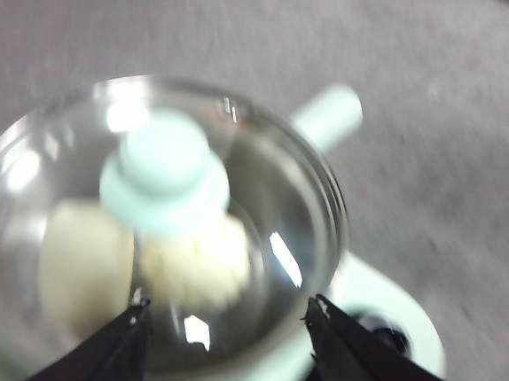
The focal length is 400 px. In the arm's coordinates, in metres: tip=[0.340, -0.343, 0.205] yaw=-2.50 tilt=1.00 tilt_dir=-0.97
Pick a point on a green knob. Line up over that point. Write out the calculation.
Green knob: at (164, 173)
Spot straight below the gripper: (225, 369)
Offset right in the image ~ -0.024 m
Offset up in the image ~ 0.043 m
Image right, in the arm's axes = (cos(yaw), sin(yaw)) = (cos(-2.50), sin(-2.50)) = (-0.801, -0.598)
Image up, in the arm's axes = (-sin(yaw), cos(yaw)) = (0.598, -0.801)
Move = offset right * image right + offset up * image up = -0.024 * (-0.801, -0.598) + 0.043 * (0.598, -0.801) = (0.045, -0.020) m
New position = tip + move = (0.340, -0.343) + (0.045, -0.020) = (0.385, -0.363) m
Length of the move = sqrt(0.045**2 + (-0.020)**2) = 0.049 m
Lined up before the move (within 0.02 m)? 0.049 >= 0.02, so no
